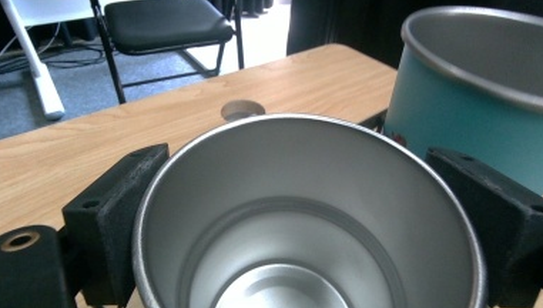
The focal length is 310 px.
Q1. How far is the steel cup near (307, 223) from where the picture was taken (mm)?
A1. 104mm

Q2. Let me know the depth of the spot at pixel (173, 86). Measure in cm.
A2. 145.0cm

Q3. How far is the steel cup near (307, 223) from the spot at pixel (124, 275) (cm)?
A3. 5.7cm

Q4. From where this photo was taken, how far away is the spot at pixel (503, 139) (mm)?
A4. 101mm

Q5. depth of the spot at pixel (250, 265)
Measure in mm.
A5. 108mm

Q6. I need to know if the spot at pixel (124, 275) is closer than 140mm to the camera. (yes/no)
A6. yes

